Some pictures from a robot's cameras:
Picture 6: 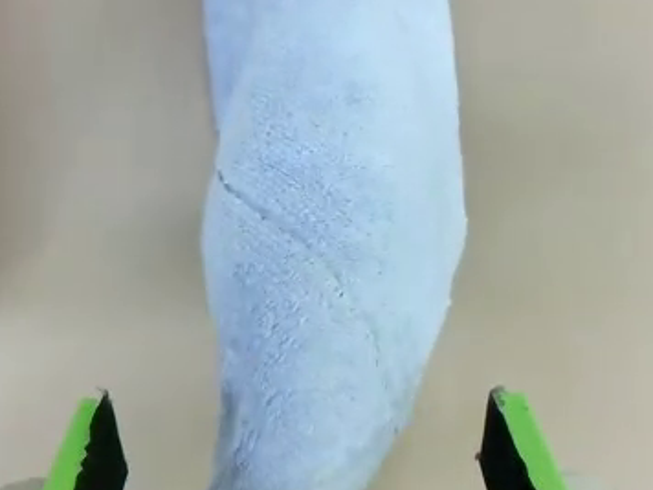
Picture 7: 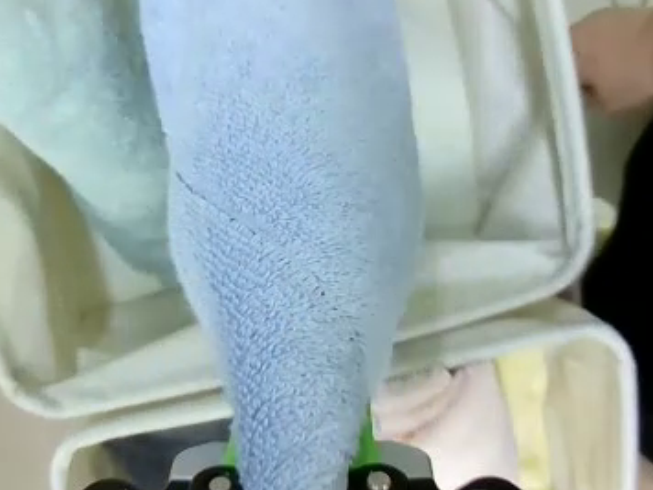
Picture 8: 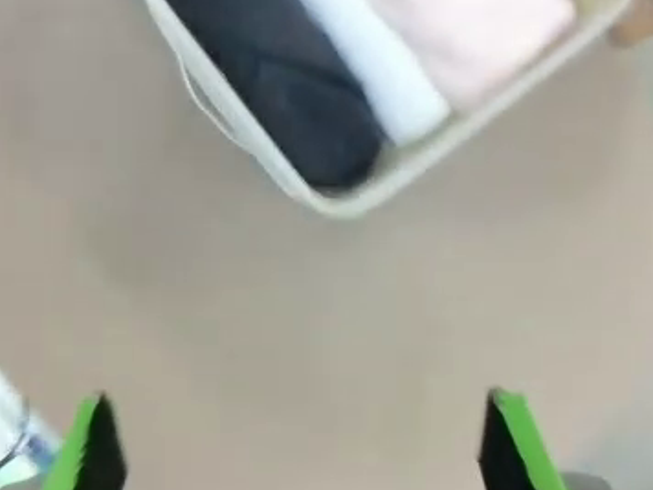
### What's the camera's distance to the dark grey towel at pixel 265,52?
~42.3cm

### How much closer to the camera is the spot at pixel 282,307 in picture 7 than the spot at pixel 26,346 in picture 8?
39.5cm

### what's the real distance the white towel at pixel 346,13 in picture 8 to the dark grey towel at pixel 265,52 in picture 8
~6.0cm

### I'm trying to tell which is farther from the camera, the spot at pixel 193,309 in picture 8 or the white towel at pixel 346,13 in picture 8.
the spot at pixel 193,309 in picture 8

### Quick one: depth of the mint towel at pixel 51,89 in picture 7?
~23.3cm

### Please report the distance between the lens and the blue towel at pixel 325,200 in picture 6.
~14.7cm

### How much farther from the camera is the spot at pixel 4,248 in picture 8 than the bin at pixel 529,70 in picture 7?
15.6cm

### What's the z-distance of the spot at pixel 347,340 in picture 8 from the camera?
~55.2cm

